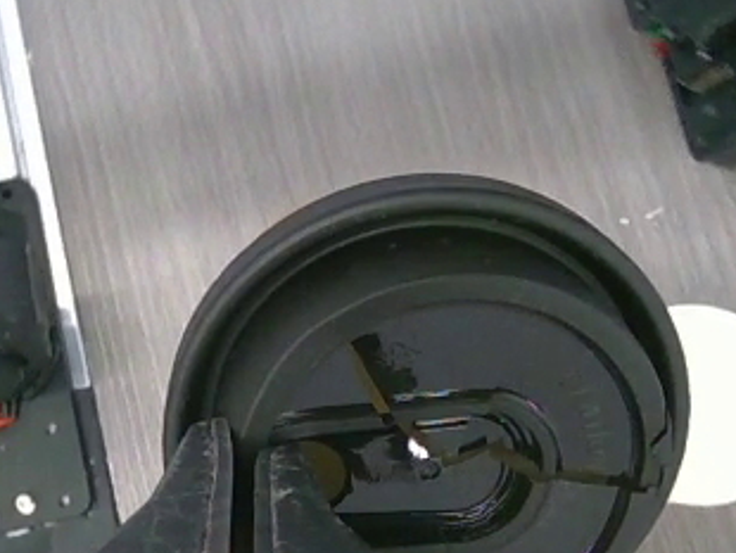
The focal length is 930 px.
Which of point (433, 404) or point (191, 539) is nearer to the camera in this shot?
point (191, 539)

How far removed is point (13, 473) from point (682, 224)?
40.1 cm

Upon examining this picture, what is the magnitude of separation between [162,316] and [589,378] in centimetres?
40.1

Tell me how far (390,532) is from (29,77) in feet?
1.568

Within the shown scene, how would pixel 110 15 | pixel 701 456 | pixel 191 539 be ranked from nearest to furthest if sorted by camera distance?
pixel 191 539
pixel 701 456
pixel 110 15

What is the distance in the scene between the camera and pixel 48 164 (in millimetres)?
540

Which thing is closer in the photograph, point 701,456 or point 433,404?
point 433,404

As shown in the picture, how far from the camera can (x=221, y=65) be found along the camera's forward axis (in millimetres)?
564

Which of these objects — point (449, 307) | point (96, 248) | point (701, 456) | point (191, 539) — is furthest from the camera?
point (96, 248)

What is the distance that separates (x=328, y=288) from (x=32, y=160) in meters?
0.448

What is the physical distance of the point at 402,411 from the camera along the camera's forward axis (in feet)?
0.485

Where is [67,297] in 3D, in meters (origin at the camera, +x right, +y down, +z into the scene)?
(-0.172, 0.012, 0.519)

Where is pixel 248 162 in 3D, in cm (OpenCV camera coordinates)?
(-7.1, -6.6, 54.9)

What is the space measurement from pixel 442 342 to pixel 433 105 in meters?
0.435

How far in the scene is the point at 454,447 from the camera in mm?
151

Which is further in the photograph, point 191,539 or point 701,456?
point 701,456

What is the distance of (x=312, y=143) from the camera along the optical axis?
0.554 meters

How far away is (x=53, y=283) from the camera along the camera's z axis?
0.521 metres

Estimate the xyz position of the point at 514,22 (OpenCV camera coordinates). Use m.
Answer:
(0.085, -0.151, 0.582)

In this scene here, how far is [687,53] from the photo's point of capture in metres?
0.230

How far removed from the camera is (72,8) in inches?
22.34

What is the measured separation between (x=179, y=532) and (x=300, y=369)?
45mm

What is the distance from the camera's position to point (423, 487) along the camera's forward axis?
154 mm
